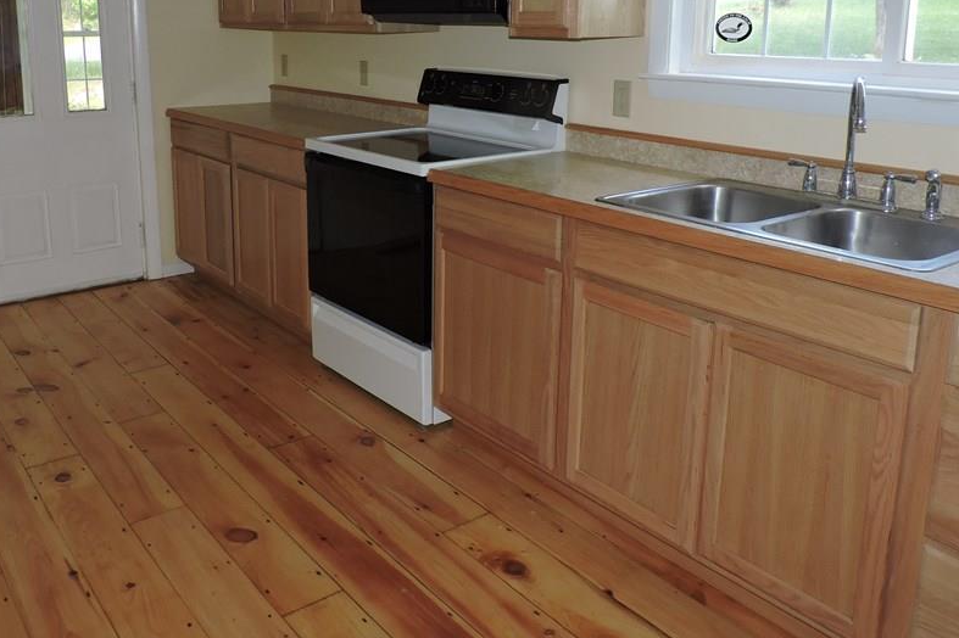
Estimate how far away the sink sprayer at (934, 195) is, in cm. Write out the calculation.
Opposite edges: (934, 170), (932, 220)
Actual span: about 12.1 cm
Span in pixels = sqrt((934 - 932)^2 + (220 - 170)^2) = 50 px
Focal length: about 870 px
Distance = focal length * actual span / span in pixels = 870 * 12.1 / 50 = 210.5 cm
